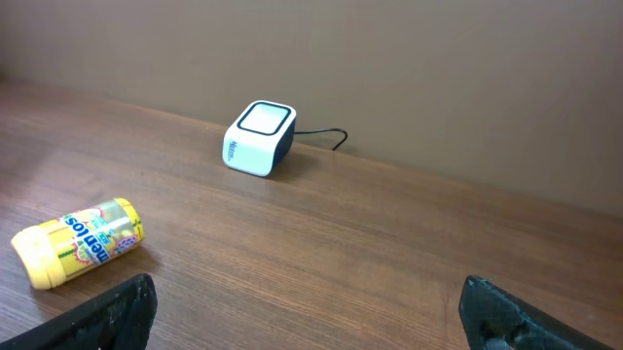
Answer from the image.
Can you see if the pale yellow container @ (74,242) is left of the fingertips? (Y/N)
Y
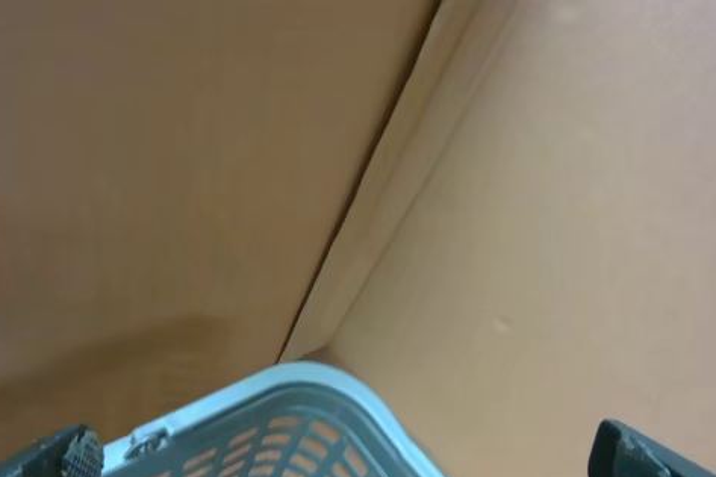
Can you see if the basket @ (282,462) is left of the fingertips? (Y/N)
Y
